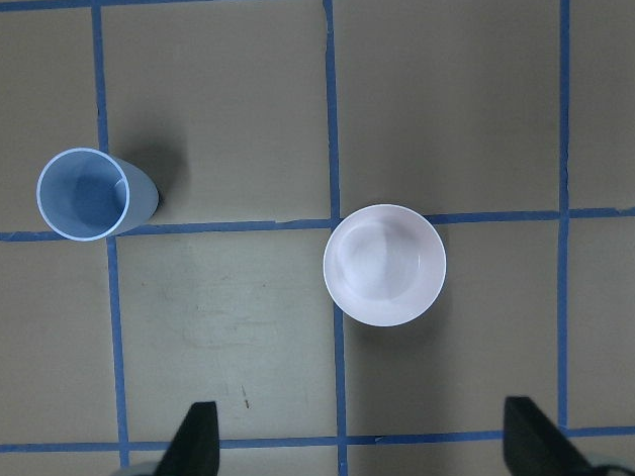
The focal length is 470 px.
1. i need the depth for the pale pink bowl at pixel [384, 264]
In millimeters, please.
494 millimeters
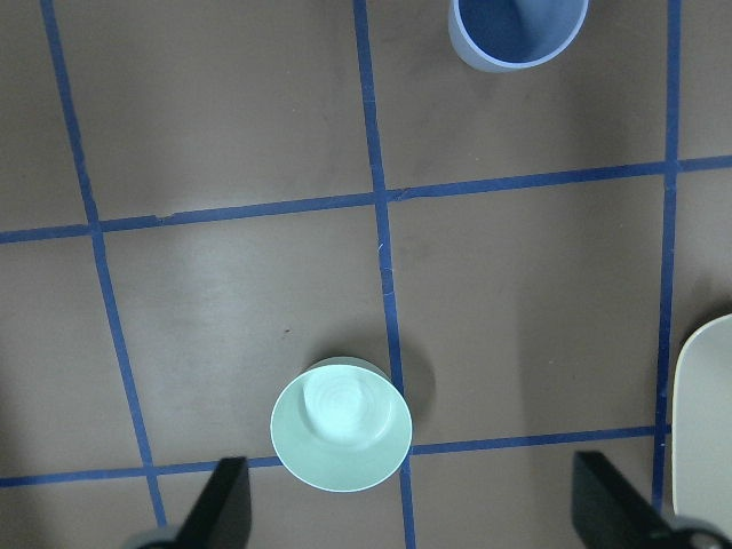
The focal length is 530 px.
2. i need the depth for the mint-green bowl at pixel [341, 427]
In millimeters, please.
492 millimeters
